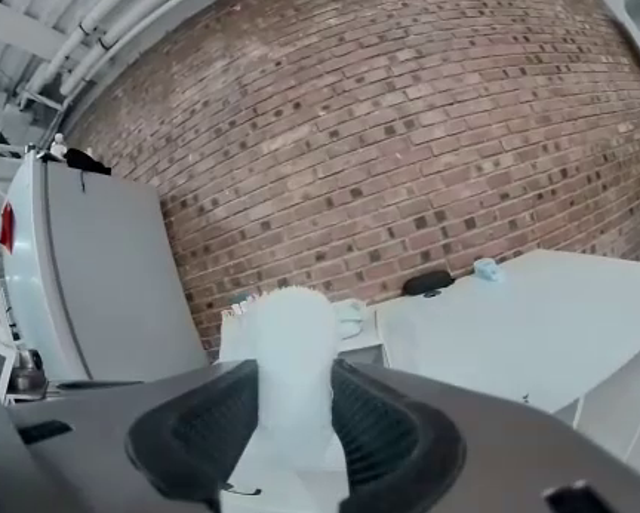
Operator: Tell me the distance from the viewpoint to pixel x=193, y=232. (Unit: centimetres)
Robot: Around 88.5 centimetres
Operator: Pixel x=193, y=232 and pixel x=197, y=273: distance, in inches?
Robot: Around 7.3 inches
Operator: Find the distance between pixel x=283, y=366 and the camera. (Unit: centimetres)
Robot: Around 10.4 centimetres
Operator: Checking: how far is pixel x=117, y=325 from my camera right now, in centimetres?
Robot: Around 51.1 centimetres
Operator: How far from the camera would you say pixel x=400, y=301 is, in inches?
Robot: Around 29.2 inches
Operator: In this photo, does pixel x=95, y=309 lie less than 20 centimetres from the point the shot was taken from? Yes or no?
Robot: No
